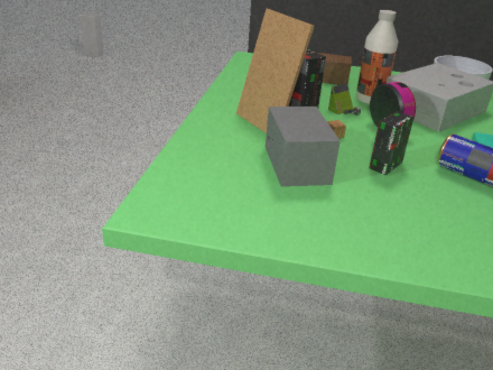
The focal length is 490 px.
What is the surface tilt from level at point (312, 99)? 90°
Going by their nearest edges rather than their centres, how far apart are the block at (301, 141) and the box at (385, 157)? 7.1 centimeters
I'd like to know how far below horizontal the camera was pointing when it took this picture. 32°
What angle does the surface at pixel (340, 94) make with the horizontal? 61°
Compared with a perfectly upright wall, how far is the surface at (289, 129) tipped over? 90°
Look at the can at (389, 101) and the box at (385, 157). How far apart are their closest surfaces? 6.5 centimeters
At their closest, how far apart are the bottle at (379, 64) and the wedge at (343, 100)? 4.7 centimeters
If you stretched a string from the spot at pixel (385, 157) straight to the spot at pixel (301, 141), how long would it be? 14.6 centimeters
